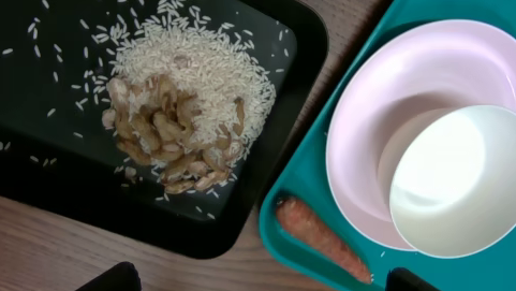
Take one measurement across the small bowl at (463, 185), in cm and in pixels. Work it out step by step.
Actual size ≈ 11.5 cm
Edge pixels: (459, 109), (472, 253)
Size in the image = √((472 - 459)² + (253 - 109)²) = 145 px
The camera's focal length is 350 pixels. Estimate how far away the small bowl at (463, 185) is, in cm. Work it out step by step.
Distance from the camera = focal length · actual size / size in the image = 350 · 11.5 / 145 = 27.8 cm
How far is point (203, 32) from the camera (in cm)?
23.9
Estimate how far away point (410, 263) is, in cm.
32.7
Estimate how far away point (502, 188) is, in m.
0.27
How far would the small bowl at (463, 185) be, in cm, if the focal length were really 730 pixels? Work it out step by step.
Distance from the camera = focal length · actual size / size in the image = 730 · 11.5 / 145 = 57.9 cm
